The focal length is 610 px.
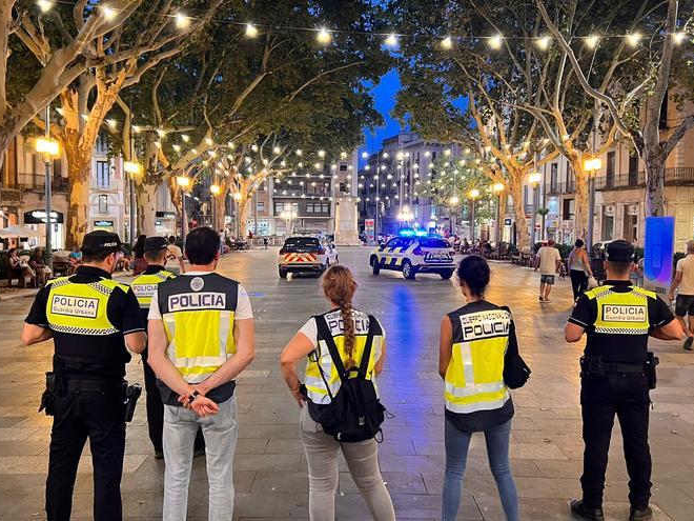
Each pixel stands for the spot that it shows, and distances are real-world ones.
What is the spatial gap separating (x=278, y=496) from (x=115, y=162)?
49393 millimetres

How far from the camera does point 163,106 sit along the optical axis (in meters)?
30.1

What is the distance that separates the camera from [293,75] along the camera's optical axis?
27.7 metres

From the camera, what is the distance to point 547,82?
25.5 m

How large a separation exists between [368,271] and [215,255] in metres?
23.7

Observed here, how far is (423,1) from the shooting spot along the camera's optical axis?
80.7 ft

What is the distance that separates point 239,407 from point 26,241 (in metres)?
34.4

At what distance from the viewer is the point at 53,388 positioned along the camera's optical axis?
3.49m

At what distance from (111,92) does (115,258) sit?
1811 cm

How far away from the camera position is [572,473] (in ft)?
16.0

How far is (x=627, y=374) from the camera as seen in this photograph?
13.2 feet

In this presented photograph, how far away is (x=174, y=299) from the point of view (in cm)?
332

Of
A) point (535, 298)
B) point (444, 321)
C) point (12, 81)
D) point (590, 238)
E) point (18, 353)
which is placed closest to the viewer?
point (444, 321)

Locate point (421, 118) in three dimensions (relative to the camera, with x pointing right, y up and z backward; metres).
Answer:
(3.71, 7.13, -30.89)

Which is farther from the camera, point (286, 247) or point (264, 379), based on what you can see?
point (286, 247)

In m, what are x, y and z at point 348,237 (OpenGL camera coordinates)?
(0.13, 2.29, -60.65)

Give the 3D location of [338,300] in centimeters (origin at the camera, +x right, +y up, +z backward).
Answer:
(-5, -22, -331)

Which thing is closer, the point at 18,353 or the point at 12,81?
the point at 18,353

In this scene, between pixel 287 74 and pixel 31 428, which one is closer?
pixel 31 428

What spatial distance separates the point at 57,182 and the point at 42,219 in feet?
13.0

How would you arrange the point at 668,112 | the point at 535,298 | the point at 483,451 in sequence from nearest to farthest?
the point at 483,451 → the point at 535,298 → the point at 668,112

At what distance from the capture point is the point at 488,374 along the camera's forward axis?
3599 millimetres

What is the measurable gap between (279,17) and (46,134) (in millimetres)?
9771
